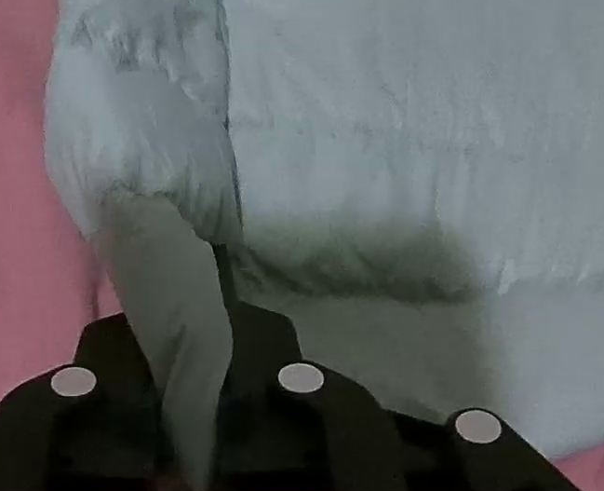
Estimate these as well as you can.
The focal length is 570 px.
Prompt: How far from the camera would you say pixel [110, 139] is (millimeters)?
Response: 127 millimeters

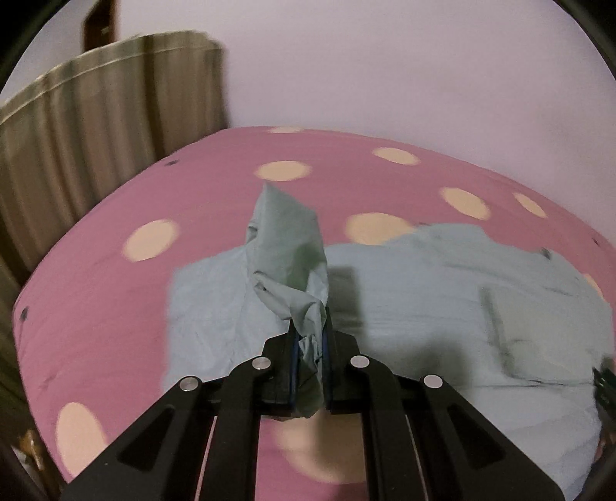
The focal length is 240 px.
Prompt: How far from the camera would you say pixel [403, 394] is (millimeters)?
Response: 64 millimeters

